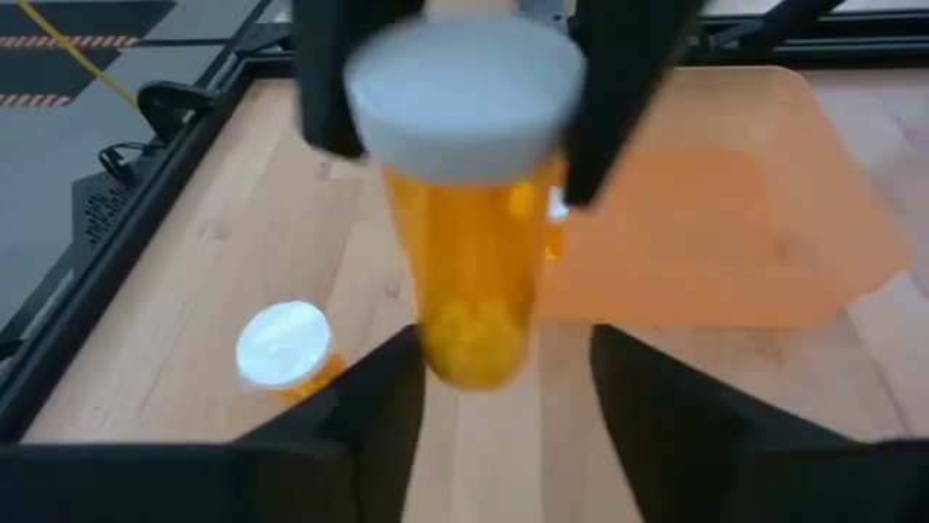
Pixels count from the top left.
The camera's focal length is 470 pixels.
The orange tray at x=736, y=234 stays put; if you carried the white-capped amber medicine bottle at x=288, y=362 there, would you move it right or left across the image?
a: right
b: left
a

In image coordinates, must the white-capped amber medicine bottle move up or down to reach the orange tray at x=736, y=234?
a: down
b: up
b

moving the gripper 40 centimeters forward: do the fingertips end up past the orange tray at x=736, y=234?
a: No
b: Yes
b

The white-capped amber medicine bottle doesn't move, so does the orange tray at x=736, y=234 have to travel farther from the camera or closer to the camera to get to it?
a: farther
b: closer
b

